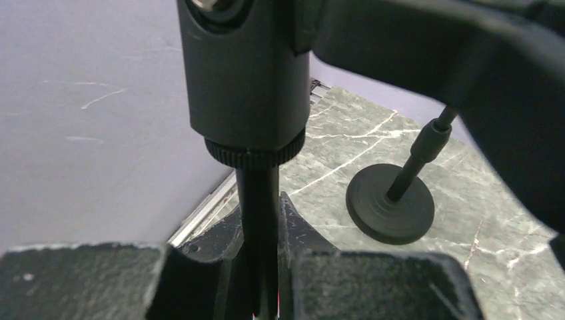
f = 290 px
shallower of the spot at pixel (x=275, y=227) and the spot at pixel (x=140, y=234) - The spot at pixel (x=275, y=227).
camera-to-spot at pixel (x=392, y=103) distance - 466 mm.
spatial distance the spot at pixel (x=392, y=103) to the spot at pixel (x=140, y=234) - 410 mm.
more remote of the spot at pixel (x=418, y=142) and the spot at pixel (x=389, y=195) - The spot at pixel (x=389, y=195).
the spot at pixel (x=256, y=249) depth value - 83 mm.
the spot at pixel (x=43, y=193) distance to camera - 209 mm.
